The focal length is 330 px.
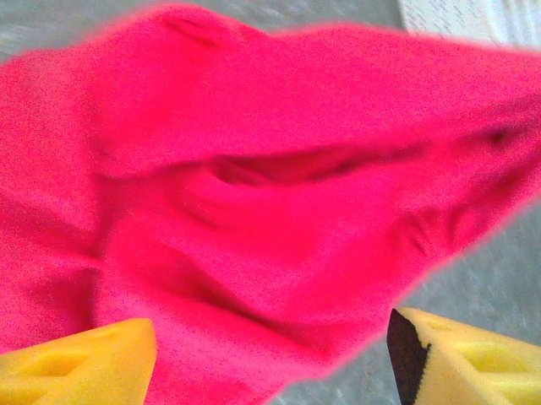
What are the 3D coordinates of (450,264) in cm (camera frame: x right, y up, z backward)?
(20.6, -6.8, -36.8)

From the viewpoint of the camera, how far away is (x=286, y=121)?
0.542ft

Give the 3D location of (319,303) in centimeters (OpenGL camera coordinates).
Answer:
(2.8, -5.3, -17.6)

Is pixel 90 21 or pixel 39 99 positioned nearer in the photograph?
pixel 39 99

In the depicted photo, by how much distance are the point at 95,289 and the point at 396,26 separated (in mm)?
398

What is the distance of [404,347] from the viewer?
0.084 metres

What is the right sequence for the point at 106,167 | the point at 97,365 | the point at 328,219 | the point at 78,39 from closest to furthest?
the point at 97,365 → the point at 328,219 → the point at 106,167 → the point at 78,39

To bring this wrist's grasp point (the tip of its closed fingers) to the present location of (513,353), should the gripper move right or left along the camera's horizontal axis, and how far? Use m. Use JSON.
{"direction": "right", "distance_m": 0.049}

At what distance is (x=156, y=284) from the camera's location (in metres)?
0.180

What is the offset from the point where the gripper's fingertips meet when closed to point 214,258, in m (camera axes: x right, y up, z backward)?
(-0.028, 0.006, -0.077)

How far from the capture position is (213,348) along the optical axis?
6.97 inches

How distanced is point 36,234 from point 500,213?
0.838 feet

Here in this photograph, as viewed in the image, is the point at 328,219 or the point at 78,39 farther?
the point at 78,39

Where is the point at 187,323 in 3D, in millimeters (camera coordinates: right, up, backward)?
(-41, -63, -172)

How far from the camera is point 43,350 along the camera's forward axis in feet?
0.236

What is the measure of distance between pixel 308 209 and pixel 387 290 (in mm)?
63

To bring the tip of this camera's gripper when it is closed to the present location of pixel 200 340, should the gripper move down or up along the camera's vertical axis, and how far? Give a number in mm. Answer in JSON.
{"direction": "down", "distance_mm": 38}

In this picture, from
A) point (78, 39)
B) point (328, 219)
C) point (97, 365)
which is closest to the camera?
point (97, 365)

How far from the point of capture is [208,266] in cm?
17.4

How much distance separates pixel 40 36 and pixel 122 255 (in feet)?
0.513

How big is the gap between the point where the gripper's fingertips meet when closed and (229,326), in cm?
8.4

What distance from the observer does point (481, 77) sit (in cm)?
15.7

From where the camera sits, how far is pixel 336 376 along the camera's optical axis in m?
0.284

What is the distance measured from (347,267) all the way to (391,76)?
100mm

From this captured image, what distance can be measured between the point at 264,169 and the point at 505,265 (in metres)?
0.393

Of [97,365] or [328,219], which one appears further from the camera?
[328,219]

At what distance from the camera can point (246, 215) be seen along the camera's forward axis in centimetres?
17.9
